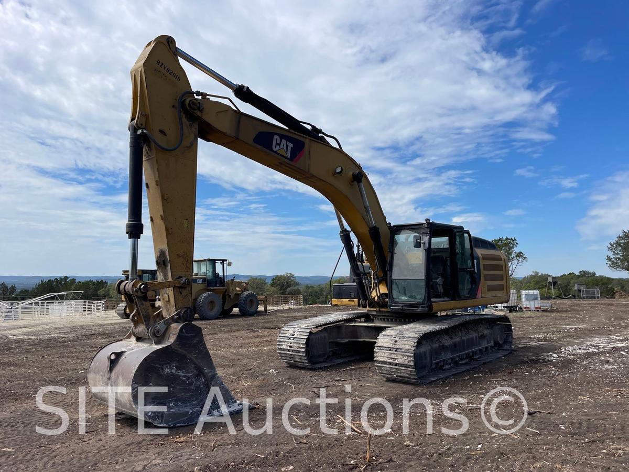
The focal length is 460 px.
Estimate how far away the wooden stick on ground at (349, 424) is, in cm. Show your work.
Endpoints: (338, 414), (359, 434)
Real size: about 31.1 cm
Size in the image = sqrt((359 - 338)^2 + (434 - 414)^2) = 29 px
Distance = focal length * real size / size in the image = 460 * 31.1 / 29 = 493.3 cm
